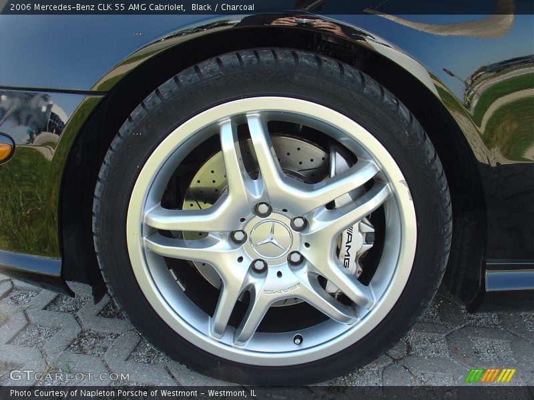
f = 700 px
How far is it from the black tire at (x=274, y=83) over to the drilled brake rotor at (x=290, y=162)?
about 0.20 metres
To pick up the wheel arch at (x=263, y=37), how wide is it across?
about 0.71 metres
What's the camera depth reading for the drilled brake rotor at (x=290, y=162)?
about 1.32 metres
